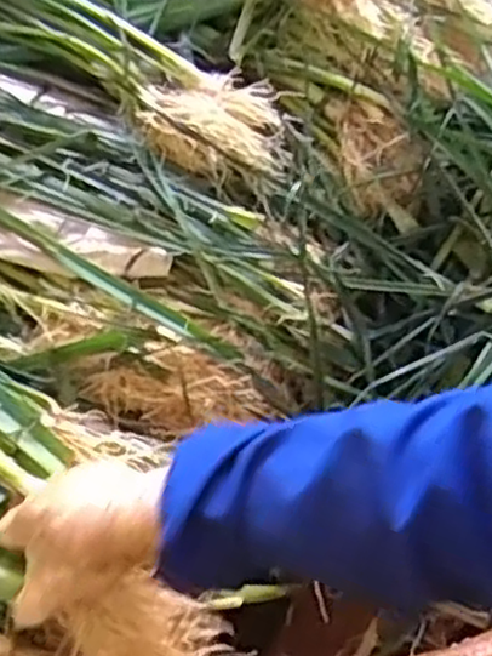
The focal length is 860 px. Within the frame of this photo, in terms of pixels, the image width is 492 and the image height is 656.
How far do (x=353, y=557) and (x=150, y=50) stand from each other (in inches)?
20.05

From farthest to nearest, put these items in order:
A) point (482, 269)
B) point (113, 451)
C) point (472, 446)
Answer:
point (482, 269), point (113, 451), point (472, 446)

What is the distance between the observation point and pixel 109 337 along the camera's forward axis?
667 millimetres

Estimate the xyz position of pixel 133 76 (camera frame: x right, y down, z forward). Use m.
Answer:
(-0.102, -0.230, 0.778)

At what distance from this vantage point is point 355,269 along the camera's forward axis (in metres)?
0.79

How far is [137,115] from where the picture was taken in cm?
75.3

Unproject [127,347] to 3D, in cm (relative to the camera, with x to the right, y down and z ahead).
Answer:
(-8.9, 1.3, 66.6)

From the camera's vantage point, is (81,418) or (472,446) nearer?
(472,446)

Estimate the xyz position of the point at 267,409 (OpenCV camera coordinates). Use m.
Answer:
(0.018, 0.064, 0.702)

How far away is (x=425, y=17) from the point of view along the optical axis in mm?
853

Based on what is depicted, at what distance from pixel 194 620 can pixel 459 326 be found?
359 millimetres

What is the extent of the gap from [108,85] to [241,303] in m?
0.24

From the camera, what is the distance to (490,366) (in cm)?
73.8

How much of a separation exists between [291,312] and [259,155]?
0.482ft

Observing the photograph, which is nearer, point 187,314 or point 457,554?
point 457,554

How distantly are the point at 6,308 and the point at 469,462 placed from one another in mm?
415

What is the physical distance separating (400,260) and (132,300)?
25.3 cm

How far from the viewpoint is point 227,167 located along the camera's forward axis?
29.48 inches

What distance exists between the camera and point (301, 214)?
0.76m

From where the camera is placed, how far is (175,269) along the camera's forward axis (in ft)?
2.36

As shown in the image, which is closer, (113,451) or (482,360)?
(113,451)

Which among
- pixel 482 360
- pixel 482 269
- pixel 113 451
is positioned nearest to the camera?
pixel 113 451

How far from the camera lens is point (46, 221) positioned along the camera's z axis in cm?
71.8
